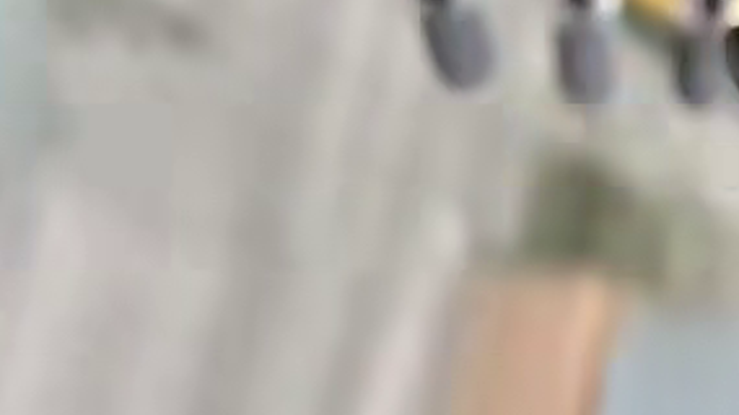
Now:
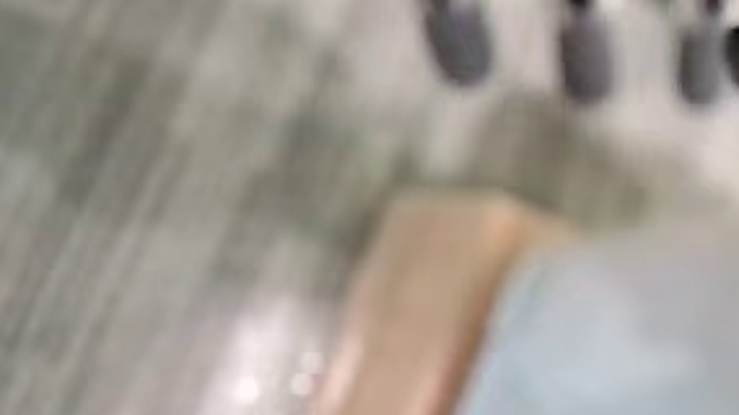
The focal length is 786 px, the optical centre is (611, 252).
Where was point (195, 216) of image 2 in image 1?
[314, 305]
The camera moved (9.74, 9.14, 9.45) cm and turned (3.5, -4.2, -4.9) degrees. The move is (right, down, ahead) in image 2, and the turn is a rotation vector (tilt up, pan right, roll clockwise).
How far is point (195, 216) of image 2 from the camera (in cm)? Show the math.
In image 1: (314, 305)
Lens distortion: small
Without the rotation = (314, 305) rotated by (-3.5, 4.2, 4.9) degrees = (371, 329)
Disparity in x = 371 - 195 = 176 px
Pixels from centre = 371 - 611 = -240 px
Depth = (focal length · move right - pixels from centre · move ahead) / disparity = (786 · 9.74 - (-240) · 9.45) / 176 = (7655.64 - (-2268)) / 176 = 9923.64 / 176 = 56.4 cm
